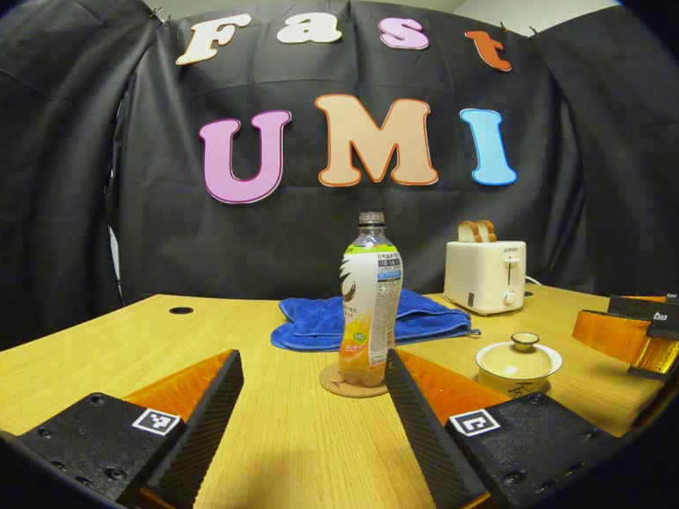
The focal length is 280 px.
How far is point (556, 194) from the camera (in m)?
0.708
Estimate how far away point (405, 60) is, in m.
0.750
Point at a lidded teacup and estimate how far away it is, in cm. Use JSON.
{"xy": [517, 360], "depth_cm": 19.8}
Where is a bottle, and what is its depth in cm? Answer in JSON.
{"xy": [371, 299], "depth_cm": 24.8}
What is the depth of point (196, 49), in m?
0.741
